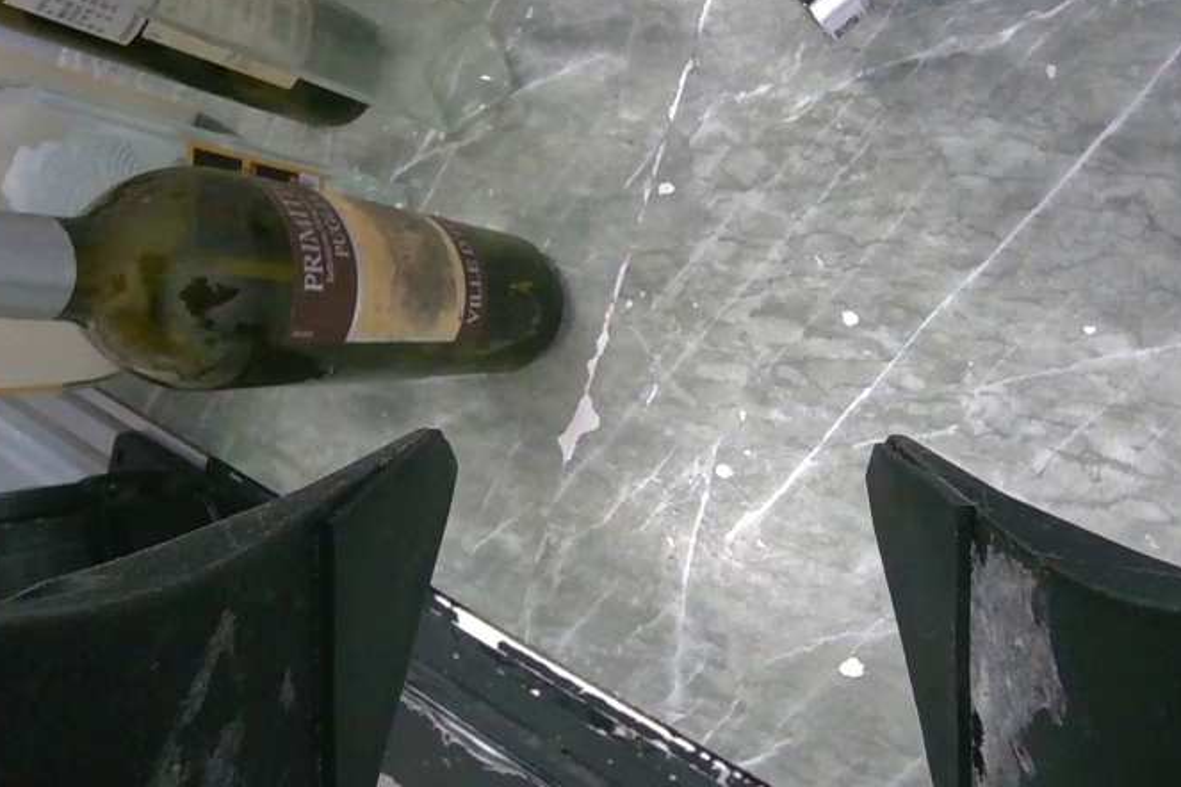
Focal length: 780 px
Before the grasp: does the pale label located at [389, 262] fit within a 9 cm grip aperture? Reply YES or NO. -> YES
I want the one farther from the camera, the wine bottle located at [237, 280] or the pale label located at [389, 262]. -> pale label
